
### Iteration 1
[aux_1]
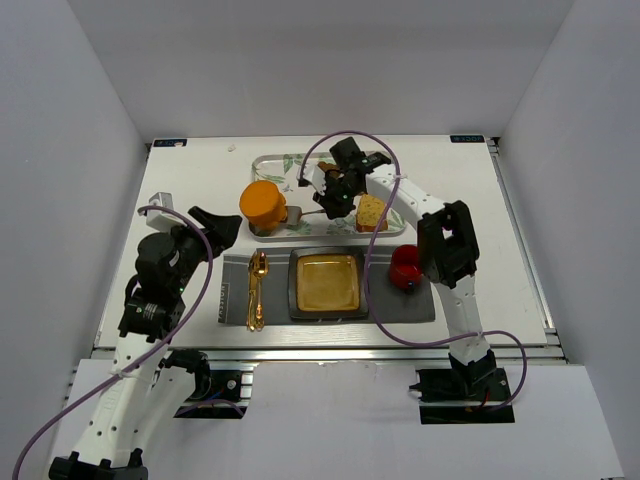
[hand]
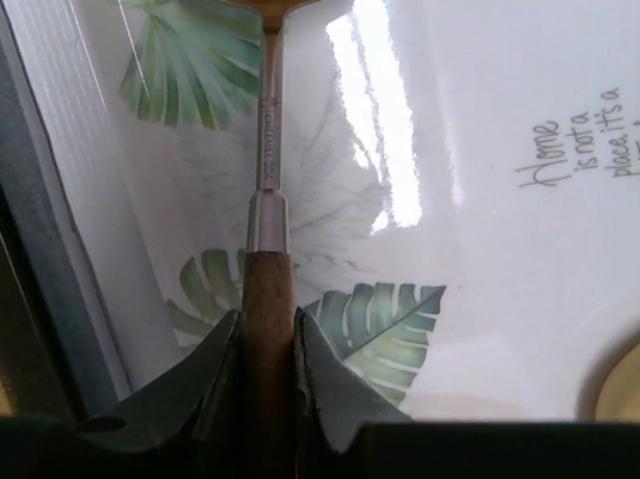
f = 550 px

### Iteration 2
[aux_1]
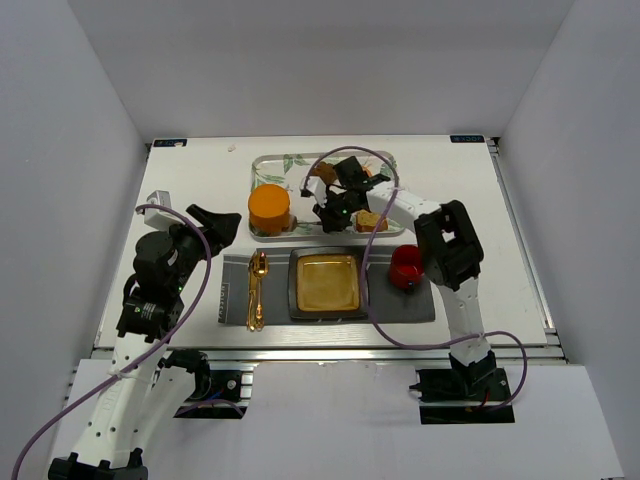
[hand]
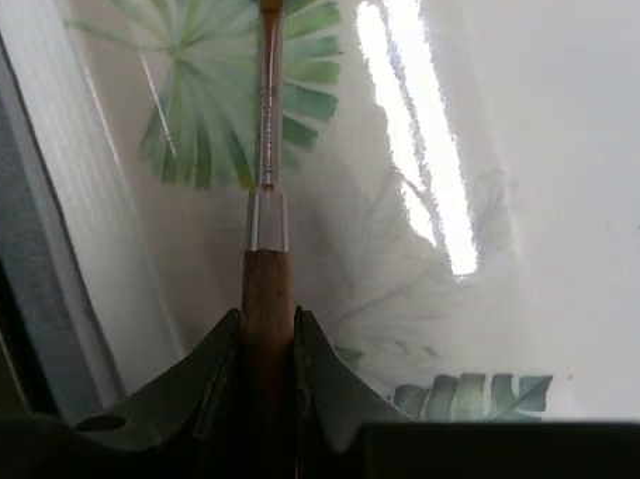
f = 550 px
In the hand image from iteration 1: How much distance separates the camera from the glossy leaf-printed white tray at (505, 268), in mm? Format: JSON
{"estimate_mm": 202}

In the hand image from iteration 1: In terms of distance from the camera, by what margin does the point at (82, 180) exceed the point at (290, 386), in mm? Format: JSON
{"estimate_mm": 74}

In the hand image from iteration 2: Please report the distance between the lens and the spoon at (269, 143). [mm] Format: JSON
{"estimate_mm": 130}

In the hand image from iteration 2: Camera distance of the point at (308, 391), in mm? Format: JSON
{"estimate_mm": 90}

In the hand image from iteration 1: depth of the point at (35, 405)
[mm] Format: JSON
{"estimate_mm": 183}

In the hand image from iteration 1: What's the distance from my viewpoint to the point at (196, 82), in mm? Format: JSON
{"estimate_mm": 179}

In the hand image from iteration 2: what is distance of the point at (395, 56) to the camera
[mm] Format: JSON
{"estimate_mm": 144}

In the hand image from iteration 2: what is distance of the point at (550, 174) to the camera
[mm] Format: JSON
{"estimate_mm": 148}

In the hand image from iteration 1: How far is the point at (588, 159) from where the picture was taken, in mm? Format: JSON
{"estimate_mm": 193}

